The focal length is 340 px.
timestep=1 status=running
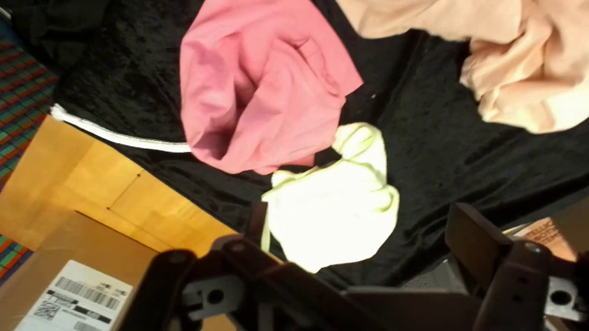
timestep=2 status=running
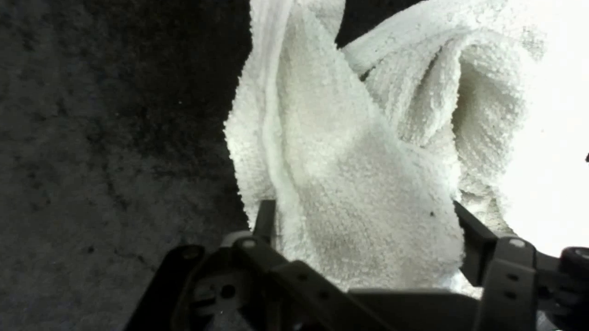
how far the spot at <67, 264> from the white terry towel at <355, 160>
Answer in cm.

15.6 cm

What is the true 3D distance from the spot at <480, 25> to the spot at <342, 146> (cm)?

10.1 cm

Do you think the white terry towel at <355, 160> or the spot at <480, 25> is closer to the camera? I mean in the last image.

the white terry towel at <355, 160>

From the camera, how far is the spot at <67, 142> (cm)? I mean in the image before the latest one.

49.1 cm

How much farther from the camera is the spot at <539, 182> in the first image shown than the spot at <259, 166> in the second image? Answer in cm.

29.4 cm

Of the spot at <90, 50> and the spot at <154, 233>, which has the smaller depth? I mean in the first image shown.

the spot at <90, 50>

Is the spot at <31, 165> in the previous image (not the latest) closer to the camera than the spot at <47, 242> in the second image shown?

no

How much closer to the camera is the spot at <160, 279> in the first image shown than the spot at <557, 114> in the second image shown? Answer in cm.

10.2 cm

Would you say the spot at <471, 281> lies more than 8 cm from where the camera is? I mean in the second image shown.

yes

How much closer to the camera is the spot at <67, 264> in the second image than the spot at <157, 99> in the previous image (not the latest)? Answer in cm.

26.1 cm

